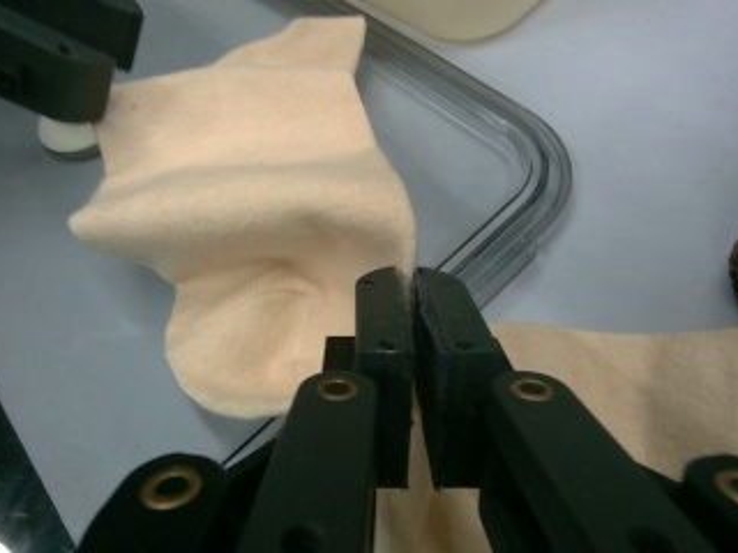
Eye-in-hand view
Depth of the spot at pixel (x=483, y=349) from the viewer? ~7 cm
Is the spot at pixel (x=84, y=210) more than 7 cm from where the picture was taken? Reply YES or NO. YES
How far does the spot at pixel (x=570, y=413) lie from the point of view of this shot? ~6 cm
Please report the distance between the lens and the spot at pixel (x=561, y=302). ~13 cm
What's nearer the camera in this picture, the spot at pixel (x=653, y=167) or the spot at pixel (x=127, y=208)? the spot at pixel (x=127, y=208)
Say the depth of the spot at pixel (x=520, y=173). ~15 cm
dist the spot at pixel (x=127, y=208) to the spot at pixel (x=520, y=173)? ~11 cm
